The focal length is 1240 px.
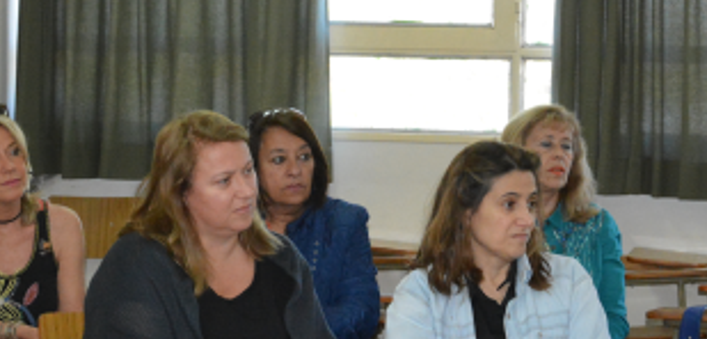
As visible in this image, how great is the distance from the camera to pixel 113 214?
510 cm

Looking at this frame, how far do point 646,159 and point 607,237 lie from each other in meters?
1.45

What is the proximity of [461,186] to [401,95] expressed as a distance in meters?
2.70

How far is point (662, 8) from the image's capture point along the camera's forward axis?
5.14 m

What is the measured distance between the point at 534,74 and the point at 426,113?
0.52 metres

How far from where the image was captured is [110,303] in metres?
2.58

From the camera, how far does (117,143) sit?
18.2ft

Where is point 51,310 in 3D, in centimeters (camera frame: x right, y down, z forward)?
(-91, 42, 375)

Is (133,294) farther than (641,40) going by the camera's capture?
No

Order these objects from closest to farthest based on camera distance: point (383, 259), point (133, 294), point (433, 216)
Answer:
point (133, 294) < point (433, 216) < point (383, 259)

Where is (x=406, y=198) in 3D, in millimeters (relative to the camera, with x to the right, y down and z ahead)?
(239, 130, 5629)

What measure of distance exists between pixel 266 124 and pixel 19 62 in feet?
7.00

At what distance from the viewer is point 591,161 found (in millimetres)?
5230

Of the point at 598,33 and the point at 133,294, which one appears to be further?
the point at 598,33

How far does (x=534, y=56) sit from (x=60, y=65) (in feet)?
6.98

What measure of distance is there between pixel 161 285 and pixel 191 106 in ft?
9.70

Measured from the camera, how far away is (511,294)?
3.00 metres

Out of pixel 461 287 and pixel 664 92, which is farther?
pixel 664 92

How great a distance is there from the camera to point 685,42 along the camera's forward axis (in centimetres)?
512

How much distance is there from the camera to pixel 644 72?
5.18 metres

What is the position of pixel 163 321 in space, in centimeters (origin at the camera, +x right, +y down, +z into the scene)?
(-40, 32, 260)

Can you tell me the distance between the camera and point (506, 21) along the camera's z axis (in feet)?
18.2

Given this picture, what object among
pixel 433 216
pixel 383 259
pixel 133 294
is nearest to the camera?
pixel 133 294
